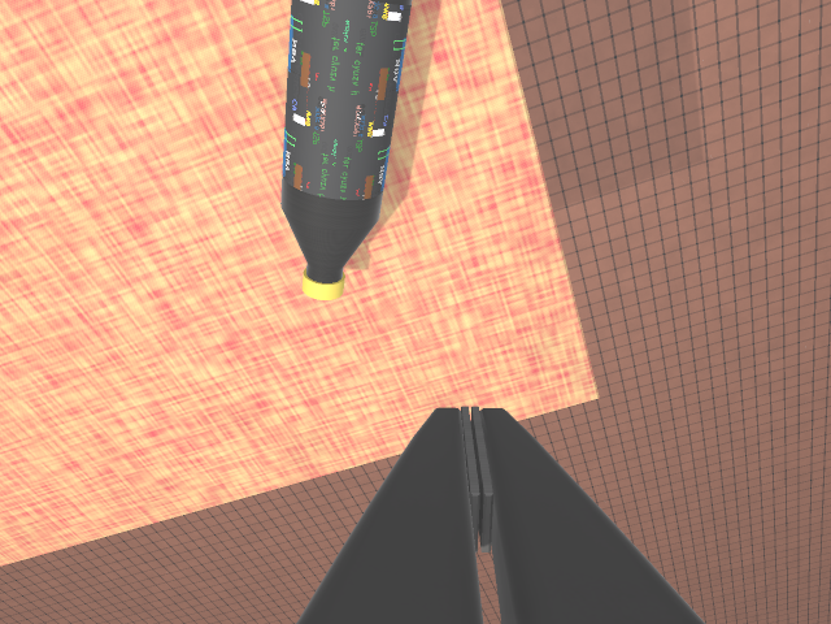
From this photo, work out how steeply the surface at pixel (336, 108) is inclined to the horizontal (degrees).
0 deg

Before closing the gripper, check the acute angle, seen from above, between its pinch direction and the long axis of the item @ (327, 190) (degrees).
80 deg

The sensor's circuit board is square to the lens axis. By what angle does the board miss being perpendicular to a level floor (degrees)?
58 deg

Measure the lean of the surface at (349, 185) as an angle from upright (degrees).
69 deg

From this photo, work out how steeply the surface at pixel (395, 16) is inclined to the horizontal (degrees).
51 deg

